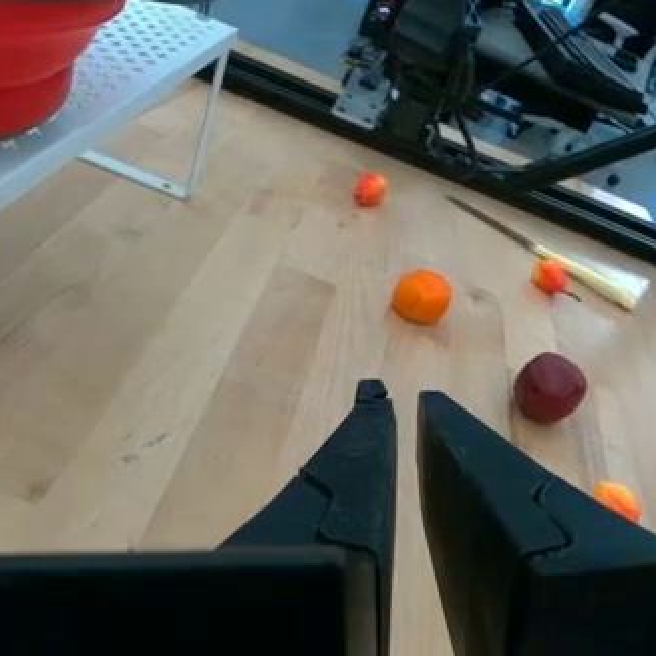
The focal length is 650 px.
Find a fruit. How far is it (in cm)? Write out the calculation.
Pixel: (423, 292)
Opposite edges: (393, 296), (449, 296)
Apparent span = 449 - 393 = 56 px
Physical span ≈ 4.2 cm
Distance = focal length * physical span / apparent span = 650 * 4.2 / 56 = 48.8 cm
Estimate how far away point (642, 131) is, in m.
0.686
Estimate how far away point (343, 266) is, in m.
0.519
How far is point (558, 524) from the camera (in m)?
0.063
